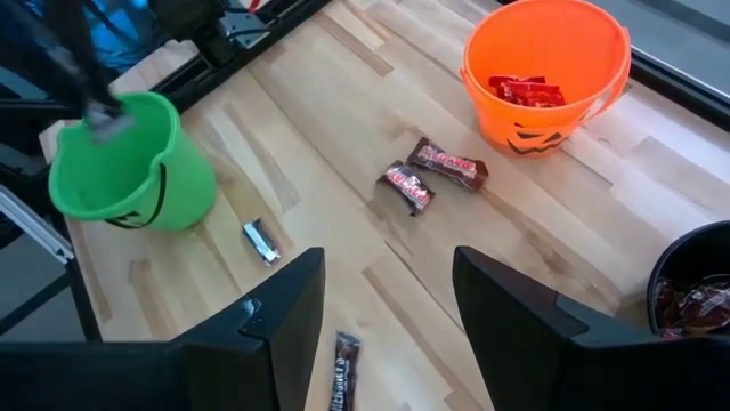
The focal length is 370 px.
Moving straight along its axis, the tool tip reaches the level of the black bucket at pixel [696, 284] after 174 mm.
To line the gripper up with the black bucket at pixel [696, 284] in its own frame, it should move 272 mm right and 118 mm down.
